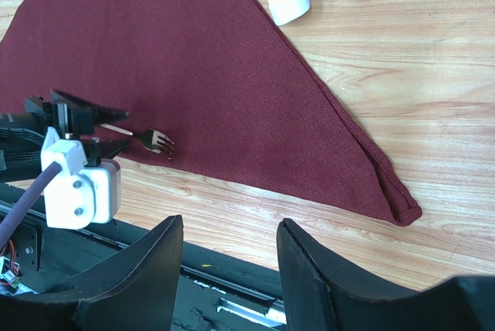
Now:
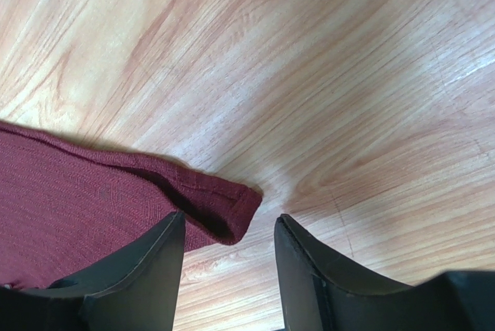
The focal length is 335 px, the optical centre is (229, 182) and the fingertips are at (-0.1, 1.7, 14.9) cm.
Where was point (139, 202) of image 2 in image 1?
[350, 166]
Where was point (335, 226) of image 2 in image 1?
[443, 258]
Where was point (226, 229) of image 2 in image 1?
[397, 216]
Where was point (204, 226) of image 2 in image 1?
[390, 206]
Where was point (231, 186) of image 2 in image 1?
[411, 199]
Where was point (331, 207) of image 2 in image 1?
[452, 247]
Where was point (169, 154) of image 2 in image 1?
[391, 157]
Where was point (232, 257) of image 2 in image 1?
[362, 233]
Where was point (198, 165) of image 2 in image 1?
[401, 175]
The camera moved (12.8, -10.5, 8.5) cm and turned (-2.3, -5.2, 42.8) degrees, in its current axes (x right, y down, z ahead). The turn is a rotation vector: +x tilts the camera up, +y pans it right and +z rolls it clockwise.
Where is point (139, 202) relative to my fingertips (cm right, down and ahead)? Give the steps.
Match in image 1: (350, 166)
Lens distortion: small
With the camera's turn undone = (350, 166) rotated by (2.3, 5.2, -42.8) degrees = (333, 61)
Disparity in x = 333 − 139 = 194 px
Pixels from centre = 333 − 229 = 104 px
Depth = (focal length × move right − pixels from centre × move ahead) / disparity = (335 × 12.8 − 104 × 8.5) / 194 = (4288 − 884) / 194 = 3404 / 194 = 17.5 cm
Right of the camera = (x − centre x) × depth / focal length = (139 − 229) × 17.5 / 335 = -4.7 cm
Down from the camera = (y − centre y) × depth / focal length = (202 − 182) × 17.5 / 335 = 1.0 cm
Offset = (right, down, depth) − fingertips = (-4.7, 1.0, 17.5) − (-0.1, 1.7, 14.9) = (-4.6, -0.7, 2.6) cm
Would the fingertips close on that exact spot? no
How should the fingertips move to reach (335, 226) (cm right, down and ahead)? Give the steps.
Match in image 1: (443, 258)
Lens distortion: small
With the camera's turn undone = (443, 258) rotated by (2.3, 5.2, -42.8) degrees = (476, 62)
Disparity in y = 62 − 226 = -164 px
Pixels from centre = 62 − 182 = -120 px
Depth = (focal length × move down − pixels from centre × move ahead) / disparity = (335 × (-10.5) − (-120) × 8.5) / (-164) = (-3517.5 − (-1020)) / (-164) = -2497.5 / (-164) = 15.2 cm
Right of the camera = (x − centre x) × depth / focal length = (335 − 229) × 15.2 / 335 = 4.8 cm
Down from the camera = (y − centre y) × depth / focal length = (226 − 182) × 15.2 / 335 = 2.0 cm
Offset = (right, down, depth) − fingertips = (4.8, 2.0, 15.2) − (-0.1, 1.7, 14.9) = (4.9, 0.3, 0.3) cm
Would the fingertips close on that exact spot? maybe
